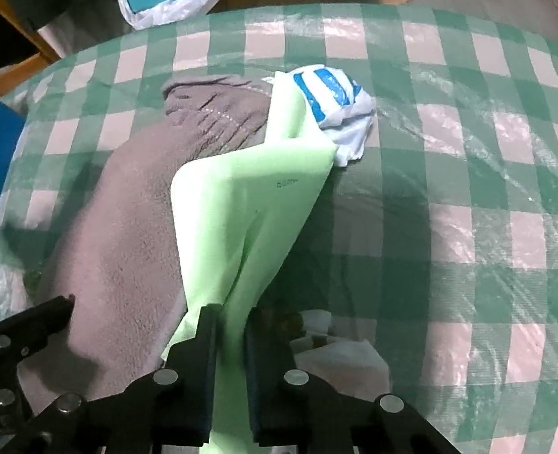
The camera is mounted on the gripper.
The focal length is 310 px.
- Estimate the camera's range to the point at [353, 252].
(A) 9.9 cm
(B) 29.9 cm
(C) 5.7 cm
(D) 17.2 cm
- D
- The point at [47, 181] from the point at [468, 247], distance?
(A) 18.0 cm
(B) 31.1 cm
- B
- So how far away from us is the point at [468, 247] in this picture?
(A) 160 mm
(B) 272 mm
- A
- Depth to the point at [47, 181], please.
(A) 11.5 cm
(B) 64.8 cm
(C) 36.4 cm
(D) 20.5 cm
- D
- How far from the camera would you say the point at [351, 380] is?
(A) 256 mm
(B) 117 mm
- B
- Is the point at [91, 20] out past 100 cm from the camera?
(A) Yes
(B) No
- B
